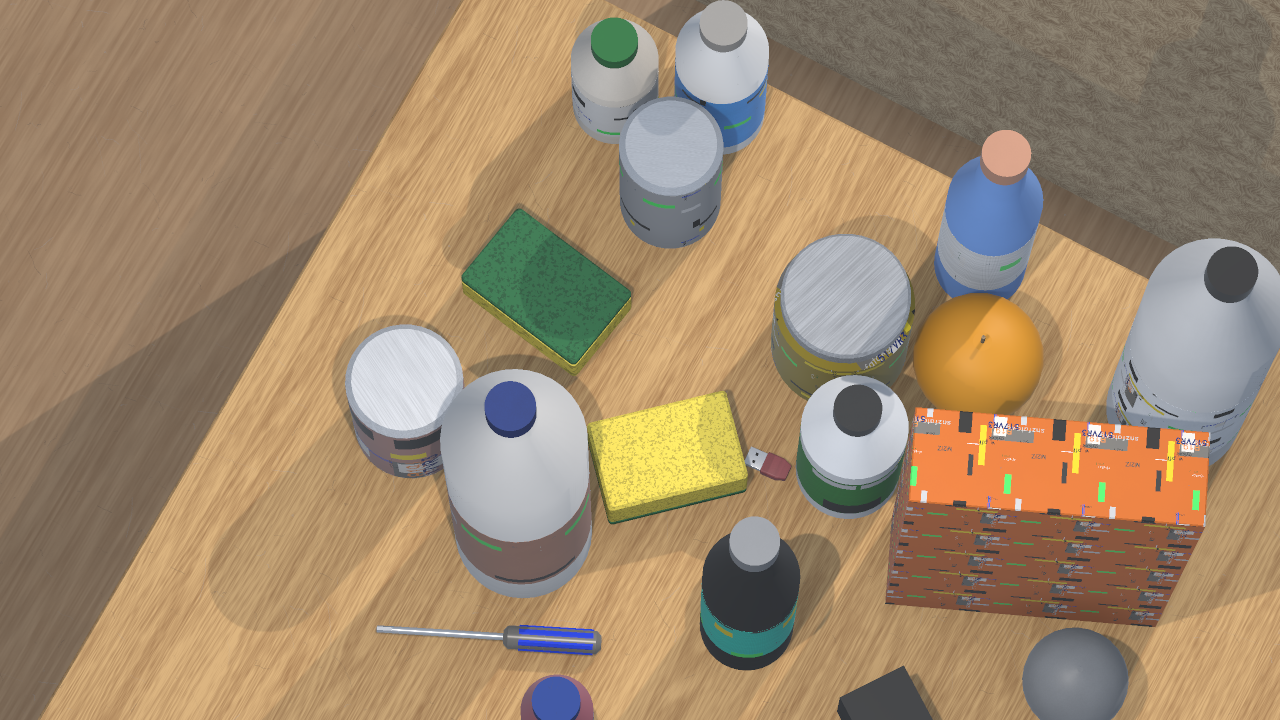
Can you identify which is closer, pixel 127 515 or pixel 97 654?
pixel 97 654

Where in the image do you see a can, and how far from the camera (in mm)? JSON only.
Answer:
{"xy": [670, 172], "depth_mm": 2917}

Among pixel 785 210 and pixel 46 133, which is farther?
pixel 46 133

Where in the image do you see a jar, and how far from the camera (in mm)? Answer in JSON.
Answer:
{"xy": [841, 314], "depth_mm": 2899}

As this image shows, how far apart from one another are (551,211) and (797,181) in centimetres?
16.3

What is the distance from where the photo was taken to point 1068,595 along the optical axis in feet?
9.508

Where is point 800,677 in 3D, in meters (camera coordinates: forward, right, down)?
(2.954, 0.102, 0.203)

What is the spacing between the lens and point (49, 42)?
13.130 ft

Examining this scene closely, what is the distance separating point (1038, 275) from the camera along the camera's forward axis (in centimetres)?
302.6

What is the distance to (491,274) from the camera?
2.991 meters

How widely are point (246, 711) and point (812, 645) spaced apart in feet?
1.192

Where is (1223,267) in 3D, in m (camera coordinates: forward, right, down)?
(2.703, 0.341, -0.054)

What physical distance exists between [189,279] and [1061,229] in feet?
2.445

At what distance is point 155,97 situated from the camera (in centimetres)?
398.8

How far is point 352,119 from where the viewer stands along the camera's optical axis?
3.983 meters

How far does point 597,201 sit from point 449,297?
0.117 metres

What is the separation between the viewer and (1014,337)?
2939 millimetres

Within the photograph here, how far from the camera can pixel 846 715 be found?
2.914 m

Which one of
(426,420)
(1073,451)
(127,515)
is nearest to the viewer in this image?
(1073,451)
